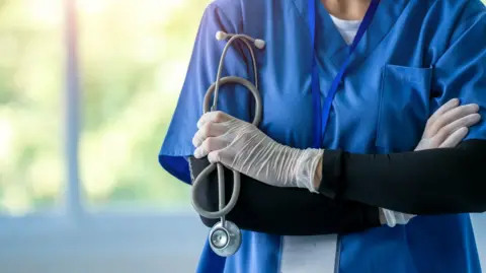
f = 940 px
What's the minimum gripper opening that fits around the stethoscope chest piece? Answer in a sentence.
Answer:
My estimate is 0.05 metres.
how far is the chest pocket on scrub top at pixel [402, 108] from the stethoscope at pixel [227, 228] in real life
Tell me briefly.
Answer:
Roughly 0.29 metres in a straight line.
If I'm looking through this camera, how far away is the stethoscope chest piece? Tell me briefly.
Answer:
1.25 metres or so.
